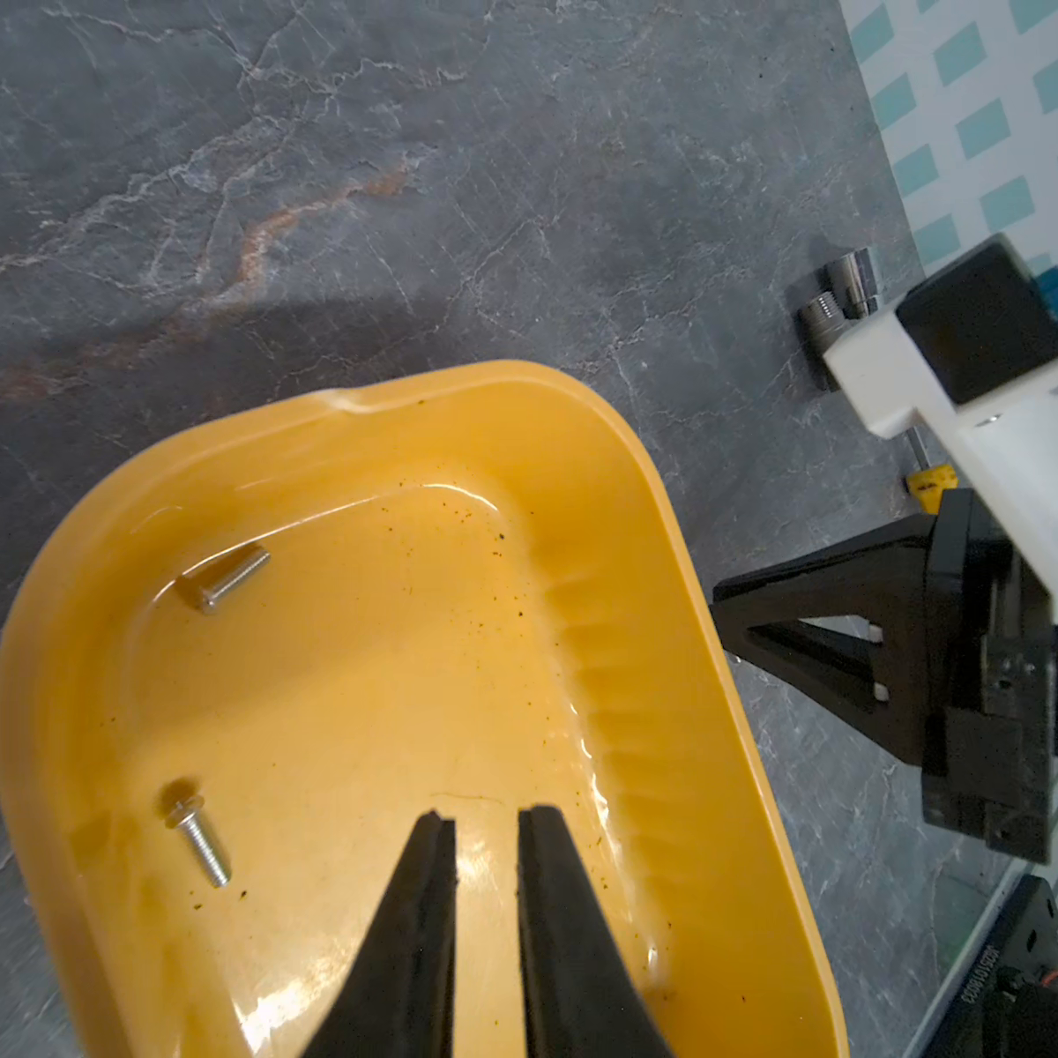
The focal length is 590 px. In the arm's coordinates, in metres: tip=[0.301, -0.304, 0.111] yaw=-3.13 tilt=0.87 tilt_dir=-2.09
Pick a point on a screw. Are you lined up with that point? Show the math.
Screw: at (185, 817)
Going straight down, the gripper lands at: (477, 848)
Error right in the picture ≈ -0.034 m
Error up in the picture ≈ -0.009 m (as if seen from straight overhead; perspective puts the point's pixel above the landing spot)
Picture right, in the arm's axes = (cos(yaw), sin(yaw)) = (cos(-3.13), sin(-3.13)) = (-1.000, -0.012)
Picture up, in the arm's axes = (-sin(yaw), cos(yaw)) = (0.012, -1.000)
Move = error right × picture right + error up × picture up = -0.034 × (-1.000, -0.012) + (-0.009) × (0.012, -1.000) = (0.034, 0.009) m
Target = tip + move = (0.301, -0.304) + (0.034, 0.009) = (0.335, -0.295) m
Length of the move = √(0.034² + 0.009²) = 0.035 m
Lined up (within 0.02 m)? 0.035 ≥ 0.02, so no
